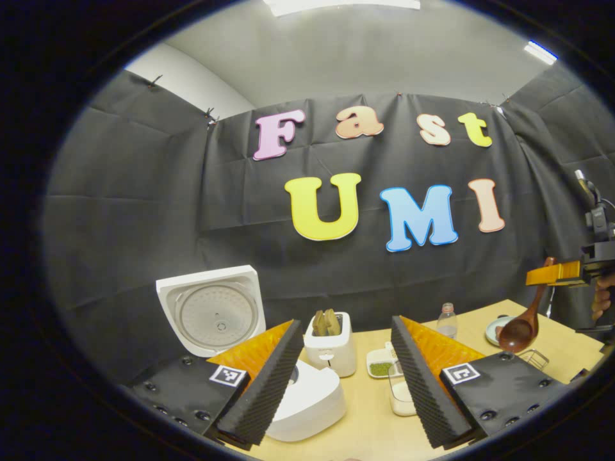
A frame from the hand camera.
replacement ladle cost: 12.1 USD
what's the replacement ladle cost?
12.1 USD
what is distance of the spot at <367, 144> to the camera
89.3cm
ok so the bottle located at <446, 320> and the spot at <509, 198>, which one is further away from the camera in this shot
the spot at <509, 198>
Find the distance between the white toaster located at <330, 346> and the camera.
47.0cm
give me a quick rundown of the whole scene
A two-jawed gripper reaches over a light wooden table holding a rice cooker with its lid open, a white toaster and some small food containers. A black curtain with colorful letters hangs behind it. On the right, another gripper is holding a brown ladle.
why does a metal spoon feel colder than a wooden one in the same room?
Metal conducts heat away from your hand faster than wood does.
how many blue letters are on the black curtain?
There is one blue letter on the curtain.
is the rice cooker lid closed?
No, the lid is standing open.
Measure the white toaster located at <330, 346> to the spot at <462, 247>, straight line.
78.5cm
